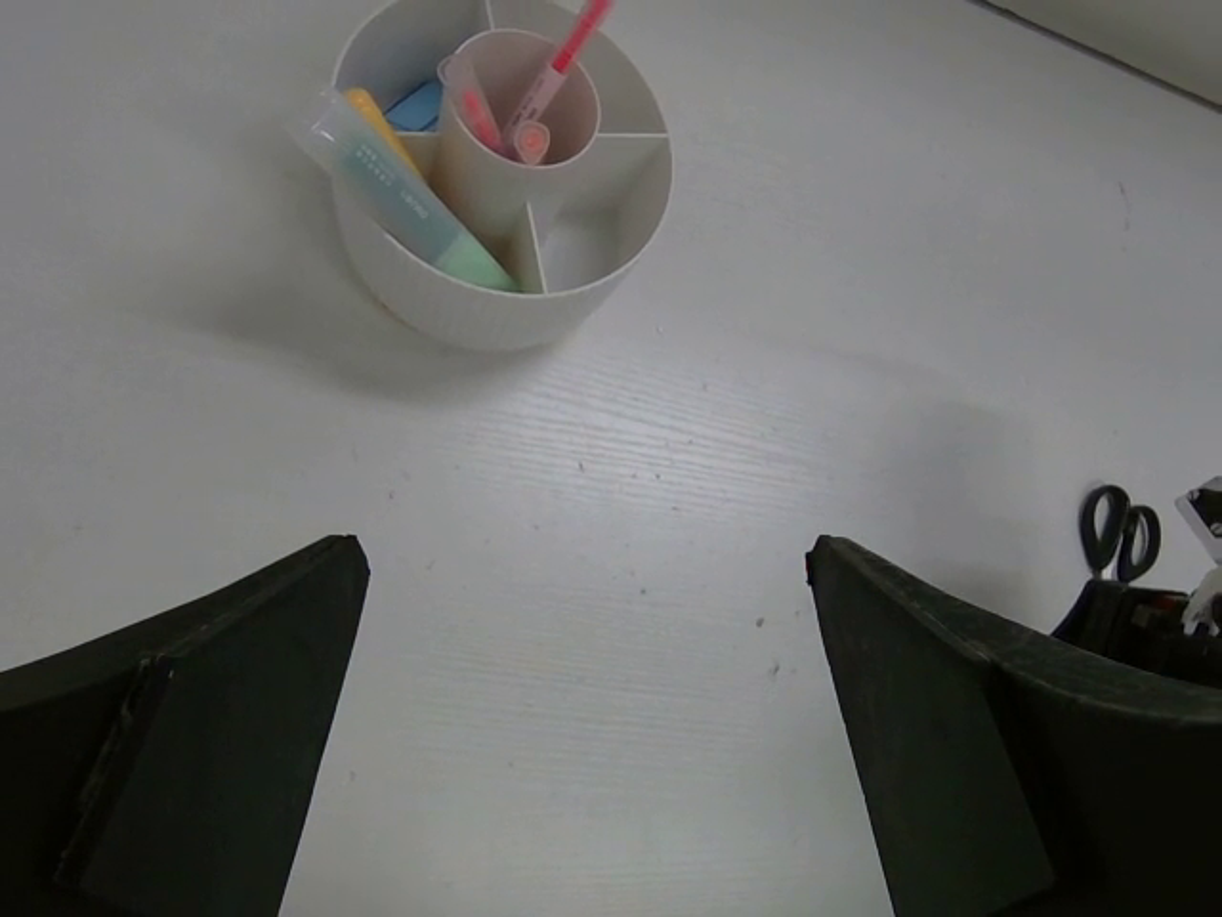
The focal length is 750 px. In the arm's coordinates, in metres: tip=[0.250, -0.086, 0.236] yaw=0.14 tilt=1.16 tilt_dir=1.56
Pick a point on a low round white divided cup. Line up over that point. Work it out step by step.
Low round white divided cup: at (501, 306)
Spot straight below the gripper: (452, 612)
Error right in the picture ≈ 0.005 m
Error up in the picture ≈ 0.122 m
Picture right, in the arm's axes = (cos(yaw), sin(yaw)) = (cos(0.14), sin(0.14)) = (0.990, 0.140)
Picture up, in the arm's axes = (-sin(yaw), cos(yaw)) = (-0.140, 0.990)
Move = error right · picture right + error up · picture up = 0.005 · (0.990, 0.140) + 0.122 · (-0.140, 0.990) = (-0.012, 0.121) m
Goal = tip + move = (0.250, -0.086) + (-0.012, 0.121) = (0.238, 0.035) m
Distance to move = √((-0.012)² + 0.121²) = 0.122 m
Lined up already (within 0.02 m)? 0.122 ≥ 0.02, so no
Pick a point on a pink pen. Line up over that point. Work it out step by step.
Pink pen: at (545, 86)
Spot straight below the gripper: (452, 612)
Error right in the picture ≈ 0.015 m
Error up in the picture ≈ 0.206 m
Picture right, in the arm's axes = (cos(yaw), sin(yaw)) = (cos(0.14), sin(0.14)) = (0.990, 0.140)
Picture up, in the arm's axes = (-sin(yaw), cos(yaw)) = (-0.140, 0.990)
Move = error right · picture right + error up · picture up = 0.015 · (0.990, 0.140) + 0.206 · (-0.140, 0.990) = (-0.014, 0.206) m
Goal = tip + move = (0.250, -0.086) + (-0.014, 0.206) = (0.236, 0.120) m
Distance to move = √((-0.014)² + 0.206²) = 0.206 m
Lined up already (within 0.02 m)? 0.206 ≥ 0.02, so no
